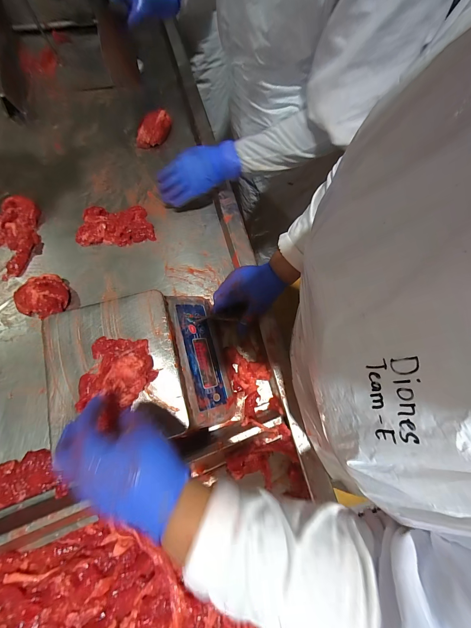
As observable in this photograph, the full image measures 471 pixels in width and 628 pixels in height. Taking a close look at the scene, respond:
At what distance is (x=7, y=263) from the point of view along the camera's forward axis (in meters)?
0.570

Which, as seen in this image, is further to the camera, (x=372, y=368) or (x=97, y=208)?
(x=97, y=208)

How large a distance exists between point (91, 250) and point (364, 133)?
1.868 feet

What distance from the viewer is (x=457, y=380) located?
140mm

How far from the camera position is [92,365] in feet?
1.270

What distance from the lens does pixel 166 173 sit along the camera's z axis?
555 mm

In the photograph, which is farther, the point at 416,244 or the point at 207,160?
the point at 207,160

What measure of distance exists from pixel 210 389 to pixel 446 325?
0.351 metres

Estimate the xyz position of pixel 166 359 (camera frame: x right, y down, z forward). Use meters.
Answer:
(-0.103, 0.068, 0.395)

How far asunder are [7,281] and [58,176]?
0.293 meters

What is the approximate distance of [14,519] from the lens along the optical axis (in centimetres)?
41.0

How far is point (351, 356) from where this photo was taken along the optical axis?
0.213 meters

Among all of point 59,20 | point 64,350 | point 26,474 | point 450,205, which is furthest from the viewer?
point 59,20

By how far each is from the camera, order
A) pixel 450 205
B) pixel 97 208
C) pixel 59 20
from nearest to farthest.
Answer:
pixel 450 205 → pixel 97 208 → pixel 59 20

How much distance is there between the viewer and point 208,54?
79.5cm

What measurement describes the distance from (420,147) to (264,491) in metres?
0.301

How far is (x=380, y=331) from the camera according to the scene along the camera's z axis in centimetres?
18.8

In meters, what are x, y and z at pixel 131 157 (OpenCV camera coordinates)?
(-0.262, -0.395, 0.666)

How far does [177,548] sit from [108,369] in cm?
23.8

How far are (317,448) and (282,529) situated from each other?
0.696ft

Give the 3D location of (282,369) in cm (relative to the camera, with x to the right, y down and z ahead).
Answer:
(8.4, 10.0, 47.4)

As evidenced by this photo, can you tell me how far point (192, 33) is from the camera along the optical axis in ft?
2.353

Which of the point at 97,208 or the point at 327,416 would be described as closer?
the point at 327,416
